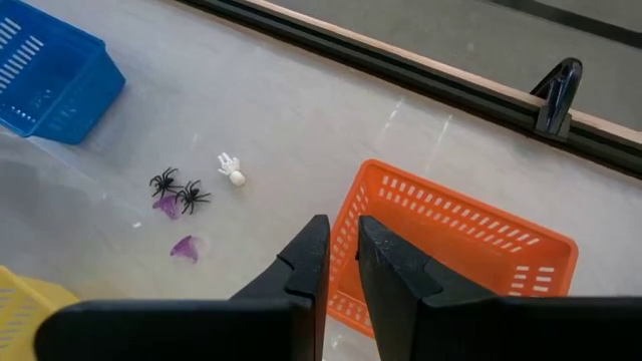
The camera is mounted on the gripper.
end effector lateral offset to the orange basket located at (451,246) (centimeters; count right as positive): 10
the orange basket located at (451,246) distance along gripper axis (centimeters): 14
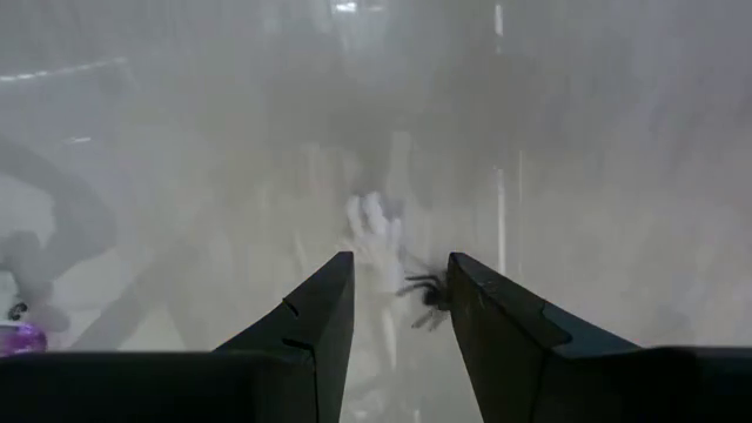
end effector lateral offset to the black spider located at (425,297) (centimeters; positive means right): 1
the black spider located at (425,297) distance along gripper axis (centimeters): 3
